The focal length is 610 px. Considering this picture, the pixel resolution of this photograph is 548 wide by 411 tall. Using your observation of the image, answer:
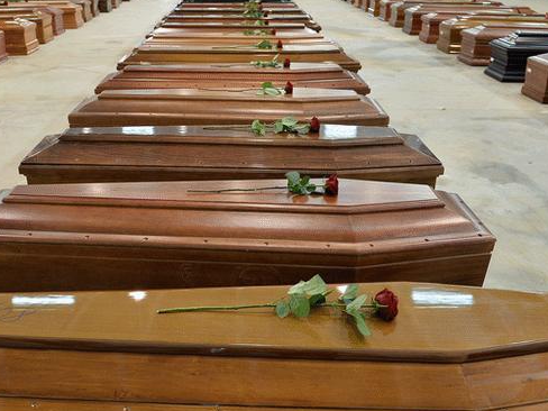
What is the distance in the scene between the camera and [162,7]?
11.7 metres

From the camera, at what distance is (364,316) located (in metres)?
1.22

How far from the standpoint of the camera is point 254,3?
7232 millimetres

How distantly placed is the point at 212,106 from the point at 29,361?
1.87 m

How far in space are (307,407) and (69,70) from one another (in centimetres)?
550

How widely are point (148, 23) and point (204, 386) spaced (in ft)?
30.0

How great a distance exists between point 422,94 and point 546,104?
0.91 metres

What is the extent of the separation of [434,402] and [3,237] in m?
1.16

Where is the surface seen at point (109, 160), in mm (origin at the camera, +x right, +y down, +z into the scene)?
(-596, -165, 2184)

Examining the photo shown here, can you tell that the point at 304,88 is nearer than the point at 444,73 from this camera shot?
Yes

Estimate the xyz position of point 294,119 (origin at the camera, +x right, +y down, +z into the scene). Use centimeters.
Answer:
(8, -36, 255)

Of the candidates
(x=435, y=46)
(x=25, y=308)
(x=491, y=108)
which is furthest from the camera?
(x=435, y=46)

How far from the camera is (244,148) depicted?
2268mm

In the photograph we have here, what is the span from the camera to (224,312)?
123 centimetres

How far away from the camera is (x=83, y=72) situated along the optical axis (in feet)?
18.8

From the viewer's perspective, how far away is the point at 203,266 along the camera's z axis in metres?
1.60

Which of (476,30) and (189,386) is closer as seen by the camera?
(189,386)

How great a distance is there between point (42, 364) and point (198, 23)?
527 cm

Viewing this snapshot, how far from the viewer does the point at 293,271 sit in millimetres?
1572

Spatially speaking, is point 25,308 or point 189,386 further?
point 25,308

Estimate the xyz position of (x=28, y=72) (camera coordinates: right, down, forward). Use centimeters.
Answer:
(-234, -127, 573)

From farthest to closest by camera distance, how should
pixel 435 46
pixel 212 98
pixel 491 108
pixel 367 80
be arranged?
pixel 435 46, pixel 367 80, pixel 491 108, pixel 212 98

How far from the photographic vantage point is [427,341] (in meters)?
1.16
